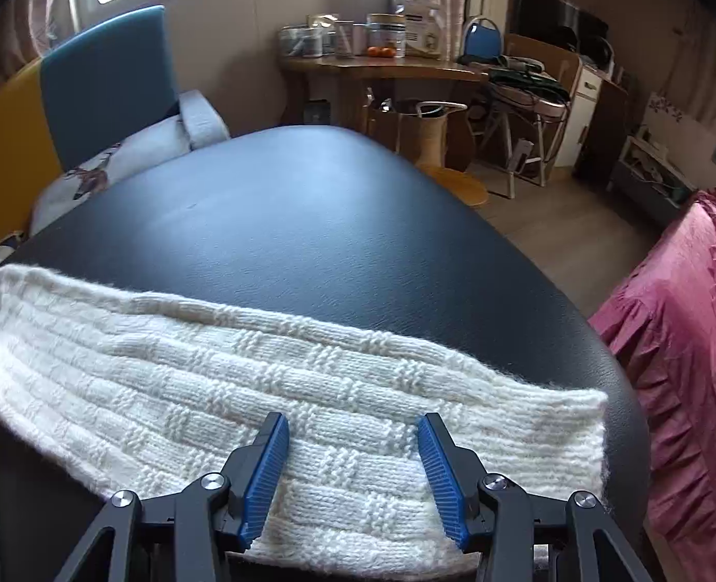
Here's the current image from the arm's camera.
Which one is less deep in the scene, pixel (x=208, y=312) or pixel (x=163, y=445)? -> pixel (x=163, y=445)
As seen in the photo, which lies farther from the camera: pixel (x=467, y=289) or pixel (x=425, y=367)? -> pixel (x=467, y=289)
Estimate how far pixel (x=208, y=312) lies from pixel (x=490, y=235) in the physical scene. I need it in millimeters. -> 197 millimetres
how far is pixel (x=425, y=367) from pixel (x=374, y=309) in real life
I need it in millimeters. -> 44 millimetres
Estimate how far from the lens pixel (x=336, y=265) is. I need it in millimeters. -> 193 millimetres
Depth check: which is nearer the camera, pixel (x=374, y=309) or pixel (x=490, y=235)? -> pixel (x=374, y=309)
